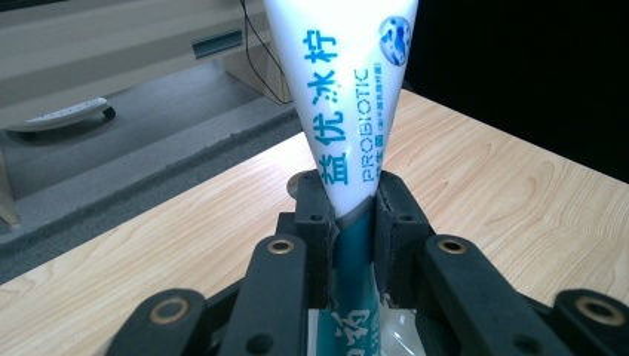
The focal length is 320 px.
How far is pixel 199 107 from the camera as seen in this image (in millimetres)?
1619

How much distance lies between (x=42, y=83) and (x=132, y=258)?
1.015 metres

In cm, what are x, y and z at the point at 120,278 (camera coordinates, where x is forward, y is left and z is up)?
(27.3, 16.6, -8.6)

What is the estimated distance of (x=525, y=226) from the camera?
0.302m

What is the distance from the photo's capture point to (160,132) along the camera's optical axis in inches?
57.71

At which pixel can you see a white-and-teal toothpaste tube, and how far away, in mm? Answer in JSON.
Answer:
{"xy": [349, 95], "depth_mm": 81}

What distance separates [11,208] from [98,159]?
0.328 meters

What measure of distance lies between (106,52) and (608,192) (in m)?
1.279

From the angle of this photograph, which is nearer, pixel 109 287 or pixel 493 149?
pixel 109 287

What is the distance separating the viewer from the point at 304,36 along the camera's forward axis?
0.078 metres

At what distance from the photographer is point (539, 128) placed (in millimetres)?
1034

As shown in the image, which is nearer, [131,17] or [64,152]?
[131,17]

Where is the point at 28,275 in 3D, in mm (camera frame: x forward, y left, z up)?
(277, 248, -84)

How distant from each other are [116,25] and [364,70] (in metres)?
1.228

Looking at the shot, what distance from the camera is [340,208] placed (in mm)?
90

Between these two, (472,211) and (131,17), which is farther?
(131,17)

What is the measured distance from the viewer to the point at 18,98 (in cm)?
95.0

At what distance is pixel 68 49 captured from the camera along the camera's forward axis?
97.0 cm
